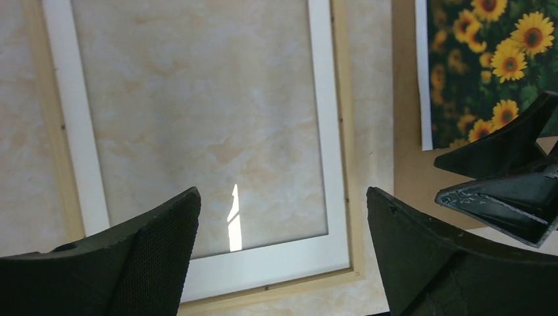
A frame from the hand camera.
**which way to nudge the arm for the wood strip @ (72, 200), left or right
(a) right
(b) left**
(b) left

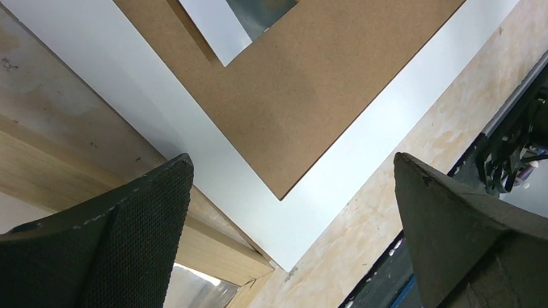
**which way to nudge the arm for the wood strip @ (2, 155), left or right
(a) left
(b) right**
(a) left

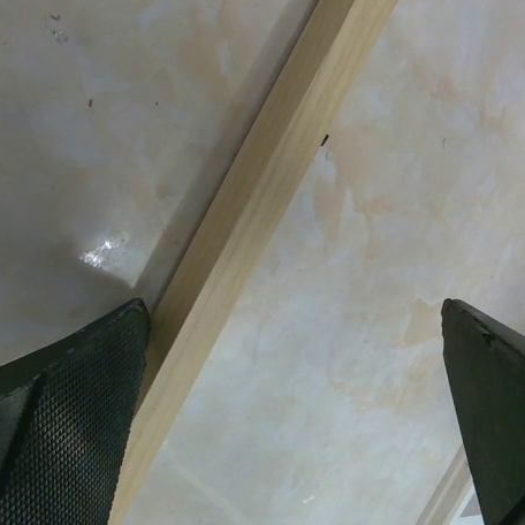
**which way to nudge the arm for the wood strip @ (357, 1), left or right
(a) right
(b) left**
(a) right

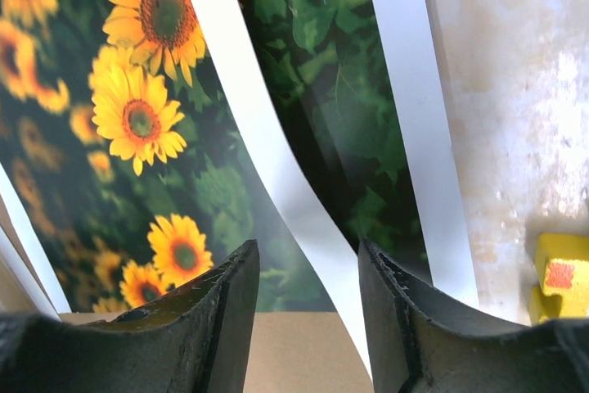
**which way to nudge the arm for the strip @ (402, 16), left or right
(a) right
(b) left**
(a) right

